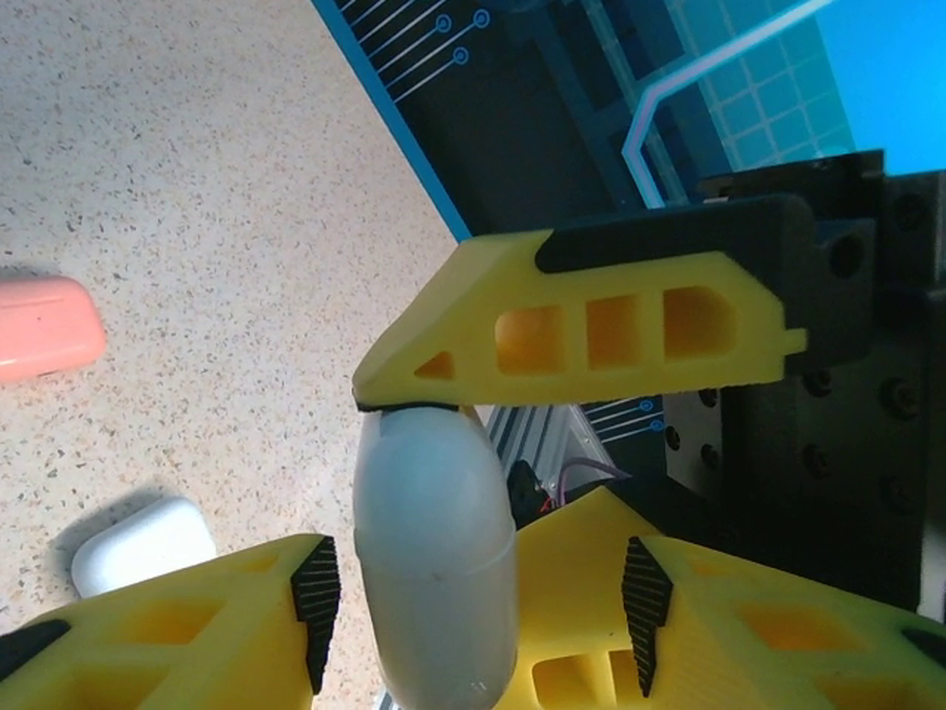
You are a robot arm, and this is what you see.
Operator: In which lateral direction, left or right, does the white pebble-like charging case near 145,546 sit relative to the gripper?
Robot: Left
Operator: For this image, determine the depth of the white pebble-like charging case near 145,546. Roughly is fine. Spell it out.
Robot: Two hundred fifty-seven millimetres
